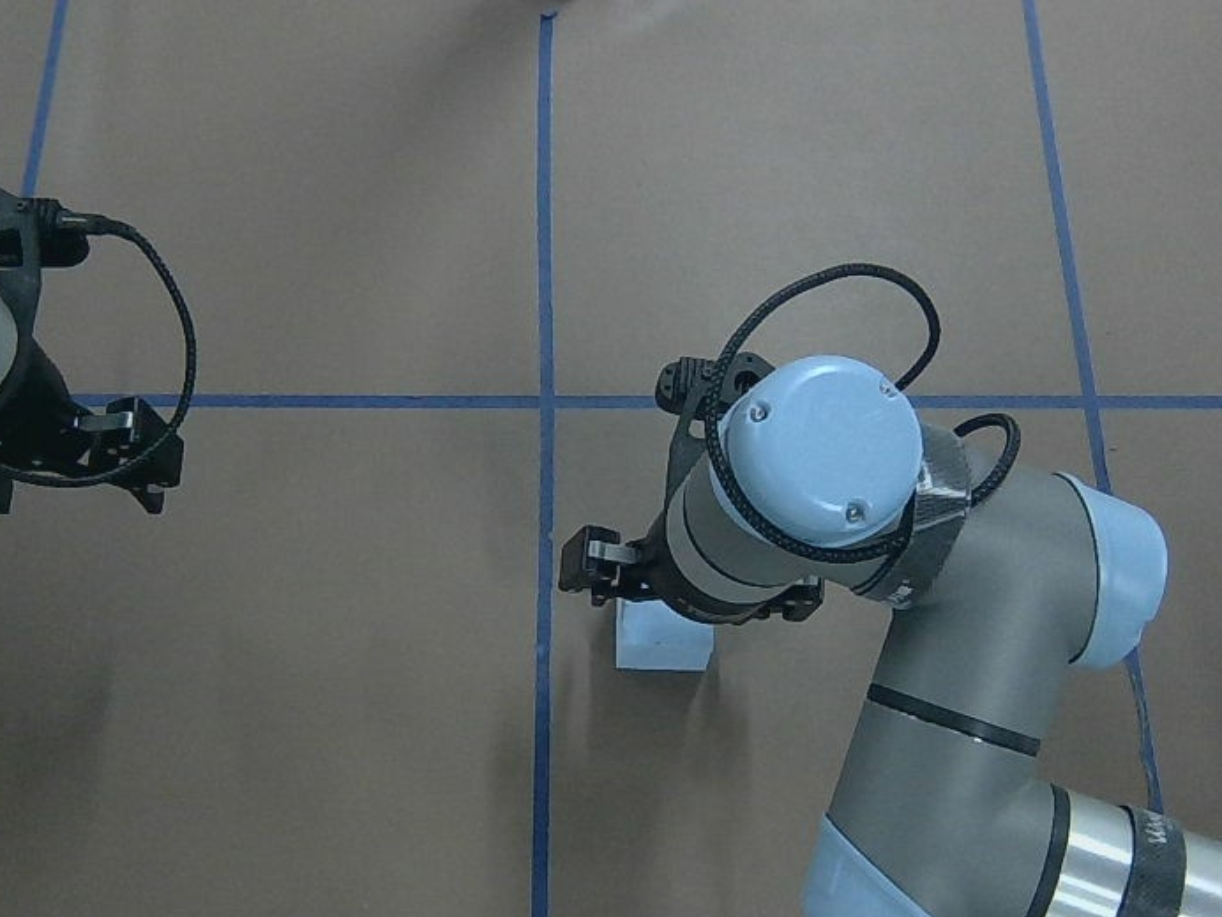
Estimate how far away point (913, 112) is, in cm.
99.1
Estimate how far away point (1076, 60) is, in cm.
101.9
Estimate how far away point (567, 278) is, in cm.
93.7
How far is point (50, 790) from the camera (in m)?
0.80
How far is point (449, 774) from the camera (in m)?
0.80
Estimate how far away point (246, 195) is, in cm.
96.3
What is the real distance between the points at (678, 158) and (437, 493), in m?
0.34
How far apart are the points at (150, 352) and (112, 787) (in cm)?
31.9
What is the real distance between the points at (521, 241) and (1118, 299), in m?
0.45
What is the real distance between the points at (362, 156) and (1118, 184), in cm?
59.6
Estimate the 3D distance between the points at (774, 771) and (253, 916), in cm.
34.3
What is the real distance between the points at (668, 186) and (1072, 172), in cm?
32.1
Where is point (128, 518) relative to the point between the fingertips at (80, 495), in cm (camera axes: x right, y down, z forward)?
-1.4, 1.1, 11.9
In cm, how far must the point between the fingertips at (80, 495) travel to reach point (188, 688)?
15.3
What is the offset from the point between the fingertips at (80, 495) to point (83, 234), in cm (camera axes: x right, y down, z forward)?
5.1, -12.6, -12.2
